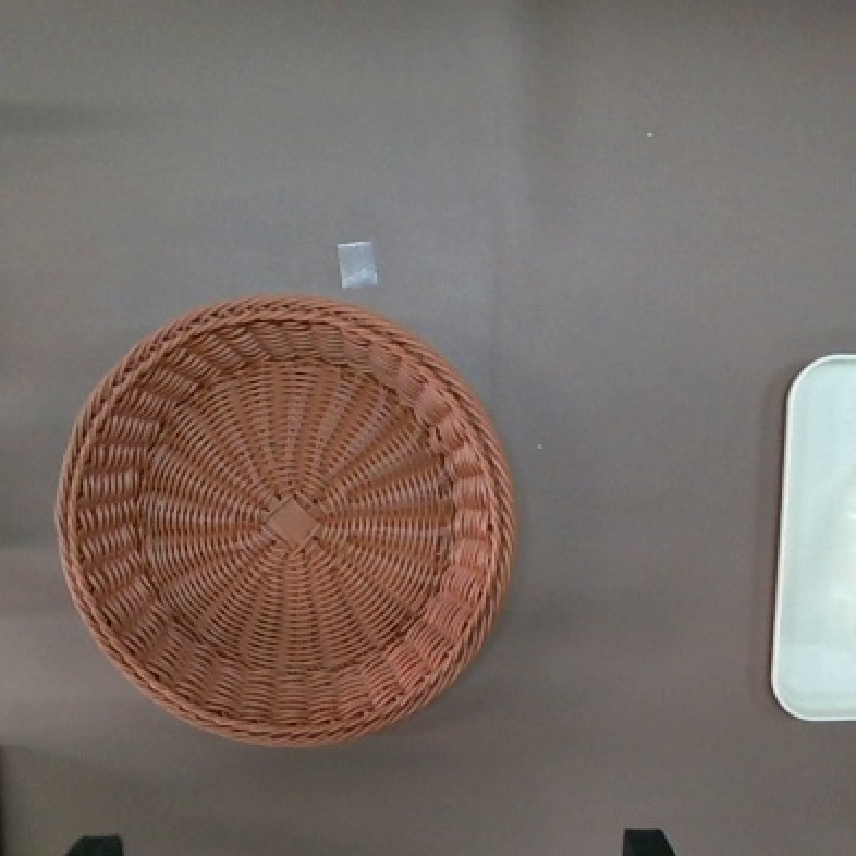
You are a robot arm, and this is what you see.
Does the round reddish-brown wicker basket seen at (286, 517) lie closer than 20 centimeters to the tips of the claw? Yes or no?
No

